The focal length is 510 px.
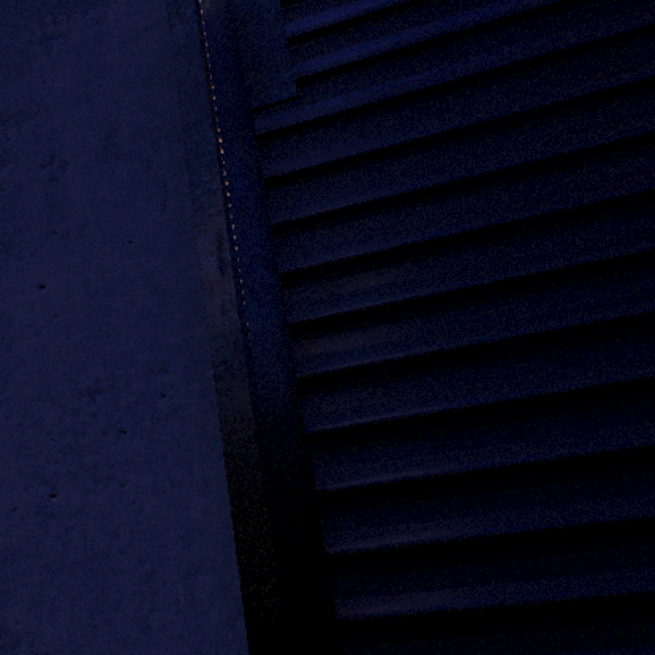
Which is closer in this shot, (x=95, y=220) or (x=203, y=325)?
(x=203, y=325)

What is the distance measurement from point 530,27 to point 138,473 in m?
1.41

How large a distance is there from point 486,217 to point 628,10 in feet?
2.08

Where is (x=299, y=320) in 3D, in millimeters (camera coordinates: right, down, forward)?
(-71, -25, 1299)

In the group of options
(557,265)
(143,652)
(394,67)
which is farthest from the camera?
(394,67)

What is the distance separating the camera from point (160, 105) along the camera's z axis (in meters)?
1.10

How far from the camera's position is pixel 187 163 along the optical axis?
103cm

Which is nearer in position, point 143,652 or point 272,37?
point 143,652

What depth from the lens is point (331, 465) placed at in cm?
125

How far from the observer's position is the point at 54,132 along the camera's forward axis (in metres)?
1.15

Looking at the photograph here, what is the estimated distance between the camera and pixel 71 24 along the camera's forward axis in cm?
117

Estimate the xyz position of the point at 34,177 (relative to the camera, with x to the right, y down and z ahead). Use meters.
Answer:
(-0.70, -0.36, 1.15)

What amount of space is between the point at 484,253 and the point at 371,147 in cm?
40

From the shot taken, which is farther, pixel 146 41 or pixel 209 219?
pixel 146 41

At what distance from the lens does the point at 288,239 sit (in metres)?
1.32

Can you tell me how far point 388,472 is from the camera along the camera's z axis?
123cm

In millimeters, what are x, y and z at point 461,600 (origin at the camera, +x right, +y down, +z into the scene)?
(285, 578, 1180)

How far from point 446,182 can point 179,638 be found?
1.13 m

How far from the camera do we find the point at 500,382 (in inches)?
47.3

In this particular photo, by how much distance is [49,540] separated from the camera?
1052mm

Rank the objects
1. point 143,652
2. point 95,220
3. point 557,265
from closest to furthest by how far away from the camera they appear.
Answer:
point 143,652
point 95,220
point 557,265

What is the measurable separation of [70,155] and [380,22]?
0.90 m

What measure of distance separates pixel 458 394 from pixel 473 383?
4 cm
